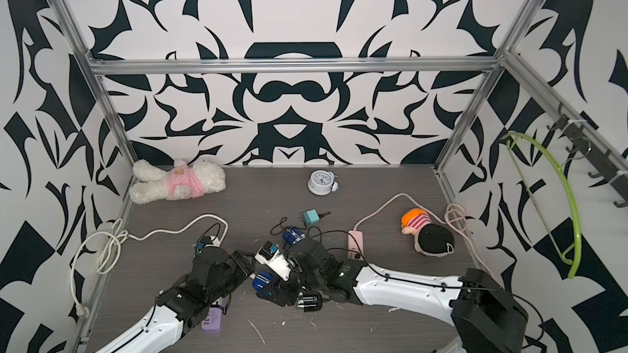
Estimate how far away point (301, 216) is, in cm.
105.9
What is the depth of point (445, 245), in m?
0.915
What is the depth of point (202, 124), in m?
1.125
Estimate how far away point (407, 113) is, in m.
1.096
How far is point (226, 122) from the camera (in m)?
1.117
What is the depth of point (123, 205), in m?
1.172
